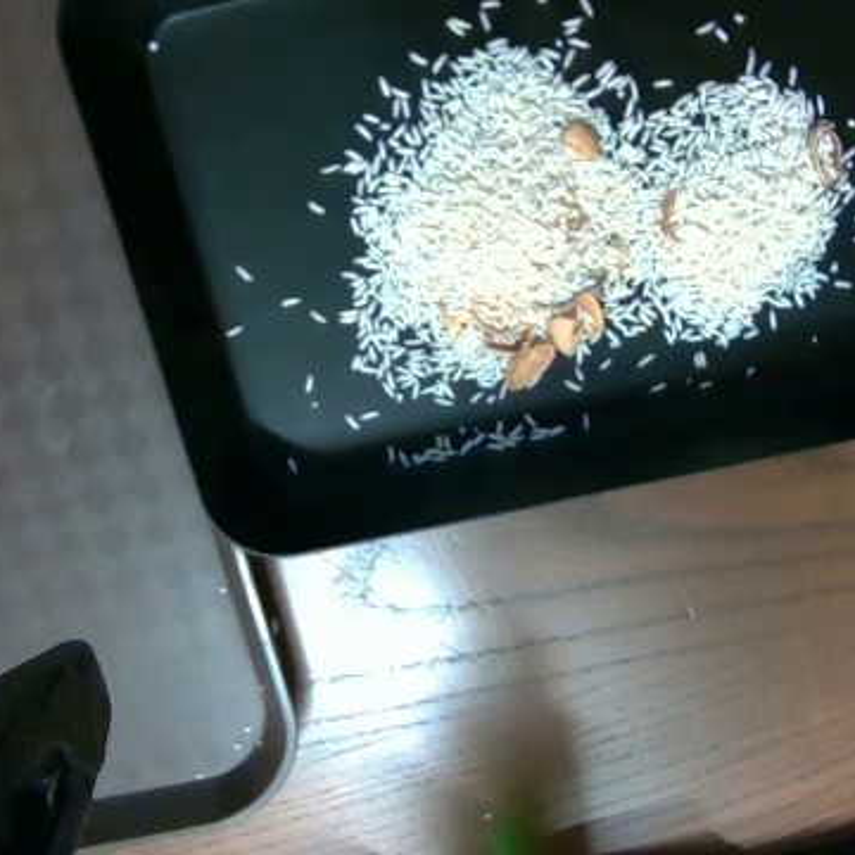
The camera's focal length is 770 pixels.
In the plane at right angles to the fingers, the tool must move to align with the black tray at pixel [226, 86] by 8.2cm left and 6.7cm up.
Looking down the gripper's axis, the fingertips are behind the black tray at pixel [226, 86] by 20.5cm.
